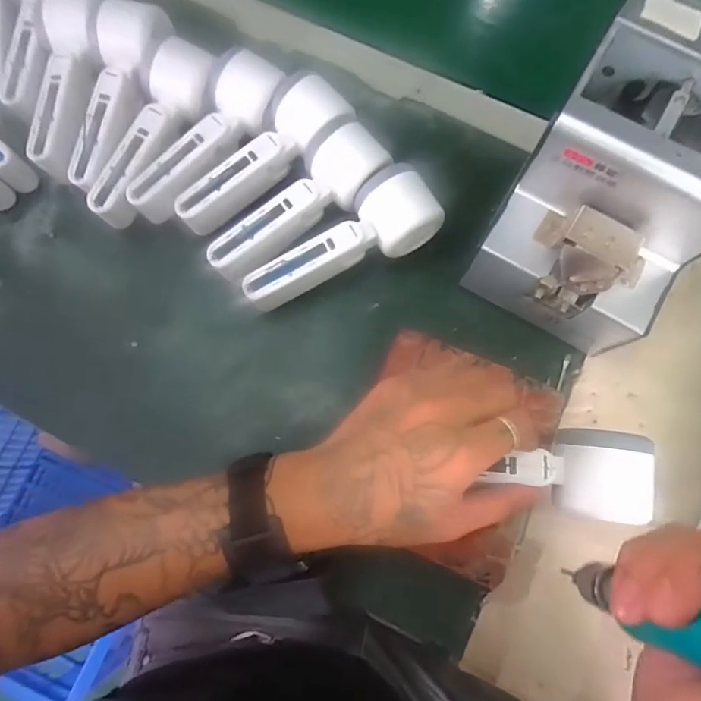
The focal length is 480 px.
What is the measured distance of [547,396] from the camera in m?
0.345

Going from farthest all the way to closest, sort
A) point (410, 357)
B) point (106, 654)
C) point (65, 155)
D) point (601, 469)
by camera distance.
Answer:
point (106, 654) → point (65, 155) → point (410, 357) → point (601, 469)

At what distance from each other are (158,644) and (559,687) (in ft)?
1.195

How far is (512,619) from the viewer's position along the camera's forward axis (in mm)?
345

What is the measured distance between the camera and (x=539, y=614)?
346 millimetres

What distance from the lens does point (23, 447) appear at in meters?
0.942

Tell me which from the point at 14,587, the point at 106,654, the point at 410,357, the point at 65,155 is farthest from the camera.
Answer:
the point at 106,654

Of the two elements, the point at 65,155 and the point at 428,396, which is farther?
the point at 65,155

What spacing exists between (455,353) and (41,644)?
0.306 meters

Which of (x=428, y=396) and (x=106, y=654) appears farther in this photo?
(x=106, y=654)

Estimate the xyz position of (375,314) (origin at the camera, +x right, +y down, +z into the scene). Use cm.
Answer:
(2.1, -3.0, 40.2)

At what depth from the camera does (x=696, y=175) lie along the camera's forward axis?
0.268 meters

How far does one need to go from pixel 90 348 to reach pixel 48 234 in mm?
112

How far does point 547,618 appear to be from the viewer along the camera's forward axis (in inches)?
13.57

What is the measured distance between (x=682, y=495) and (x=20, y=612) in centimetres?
44.0

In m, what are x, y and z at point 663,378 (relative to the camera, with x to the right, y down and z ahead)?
(0.248, 0.023, 0.379)

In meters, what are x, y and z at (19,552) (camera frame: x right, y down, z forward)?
(-0.179, 0.109, 0.259)

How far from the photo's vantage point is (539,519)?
35.4 cm

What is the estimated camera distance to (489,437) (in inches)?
10.19

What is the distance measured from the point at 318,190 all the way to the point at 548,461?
0.260 meters

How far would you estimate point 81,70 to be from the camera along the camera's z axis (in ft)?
1.302

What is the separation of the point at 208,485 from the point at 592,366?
30.4cm

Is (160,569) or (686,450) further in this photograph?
(686,450)
